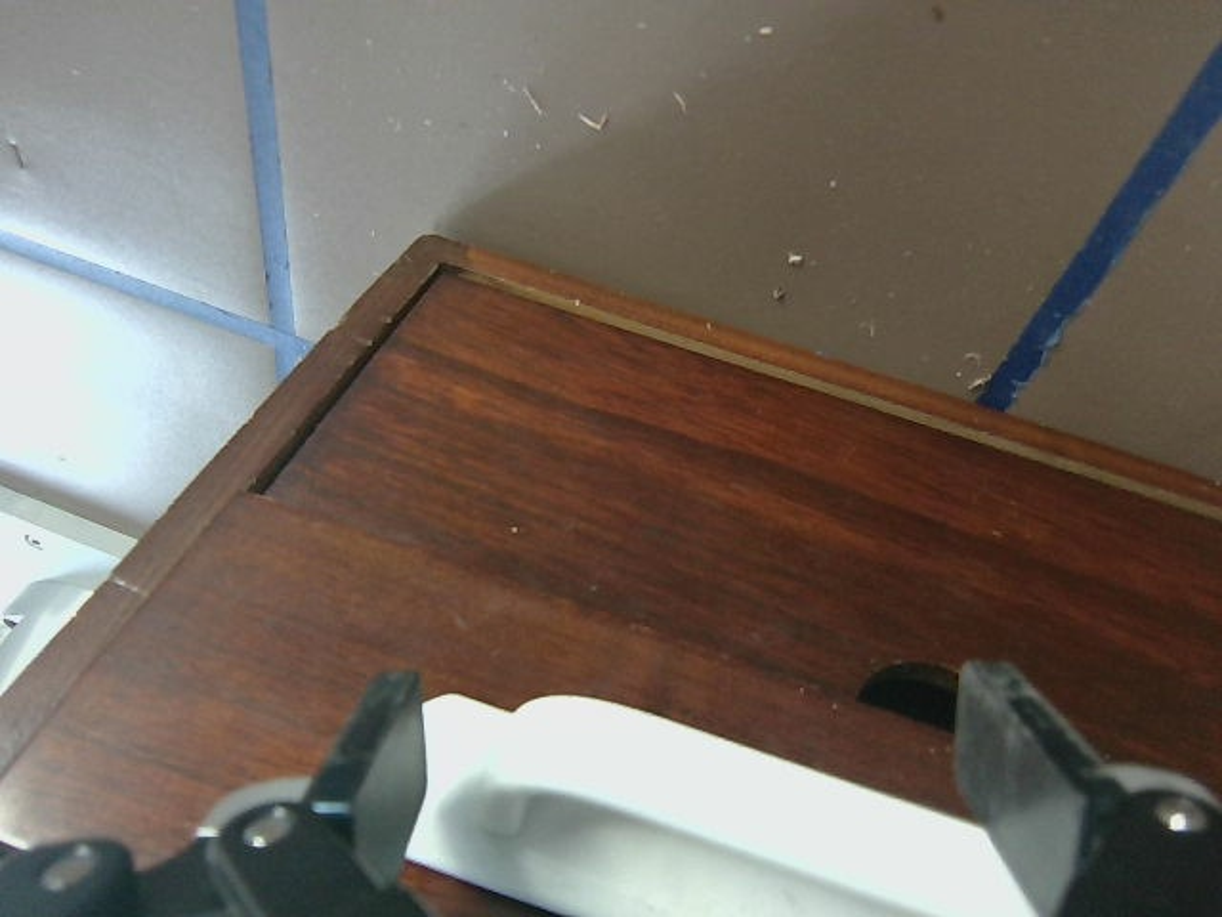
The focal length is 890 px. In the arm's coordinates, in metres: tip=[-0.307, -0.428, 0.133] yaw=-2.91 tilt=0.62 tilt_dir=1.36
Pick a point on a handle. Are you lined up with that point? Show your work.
Handle: at (707, 784)
Spot straight below the gripper: (811, 273)
Offset right in the image ≈ 0.006 m, after correcting for the viewing angle (in raw pixels, the point is left of the landing spot)
Offset up in the image ≈ -0.022 m
Image right, in the arm's axes = (cos(yaw), sin(yaw)) = (cos(-2.91), sin(-2.91)) = (-0.973, -0.230)
Image up, in the arm's axes = (-sin(yaw), cos(yaw)) = (0.230, -0.973)
Move = offset right × image right + offset up × image up = 0.006 × (-0.973, -0.230) + (-0.022) × (0.230, -0.973) = (-0.011, 0.020) m
Goal = tip + move = (-0.307, -0.428) + (-0.011, 0.020) = (-0.318, -0.408) m
Distance to move = √((-0.011)² + 0.020²) = 0.023 m
Lined up (within 0.02 m)? 0.023 ≥ 0.02, so no
